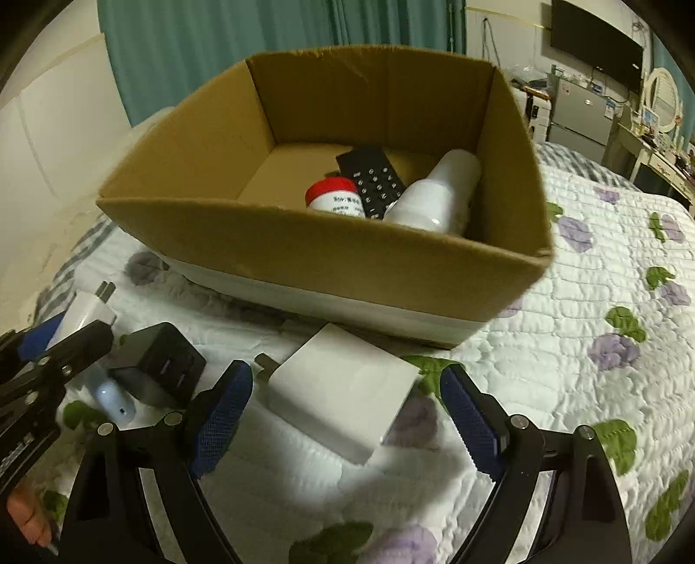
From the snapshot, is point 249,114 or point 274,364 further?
point 249,114

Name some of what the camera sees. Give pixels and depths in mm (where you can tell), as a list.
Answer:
- cardboard box [304,243]: 76 mm
- red-lidded jar [335,198]: 151 mm
- white bottle [435,191]: 129 mm
- black charger [161,365]: 120 mm
- black remote [372,180]: 186 mm
- quilt [608,269]

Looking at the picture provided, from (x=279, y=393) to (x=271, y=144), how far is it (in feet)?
0.83

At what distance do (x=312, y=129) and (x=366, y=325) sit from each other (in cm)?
20.8

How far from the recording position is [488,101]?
0.14m

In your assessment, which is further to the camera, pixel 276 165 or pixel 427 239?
pixel 276 165

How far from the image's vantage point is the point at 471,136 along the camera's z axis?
0.604 feet

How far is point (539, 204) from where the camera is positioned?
0.07 meters

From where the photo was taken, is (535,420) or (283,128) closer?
(535,420)

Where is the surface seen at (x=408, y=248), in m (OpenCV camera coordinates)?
(0.015, -0.011, 0.065)

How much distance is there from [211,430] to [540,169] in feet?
0.47

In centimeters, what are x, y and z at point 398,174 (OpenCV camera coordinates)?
(4.4, -10.0, 21.1)

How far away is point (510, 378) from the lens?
12.6 cm

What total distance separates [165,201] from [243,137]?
176mm

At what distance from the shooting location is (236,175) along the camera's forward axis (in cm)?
21.8

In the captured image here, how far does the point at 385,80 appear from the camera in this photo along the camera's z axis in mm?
166

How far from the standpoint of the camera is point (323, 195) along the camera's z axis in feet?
0.50

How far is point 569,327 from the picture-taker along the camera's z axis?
5.58 inches
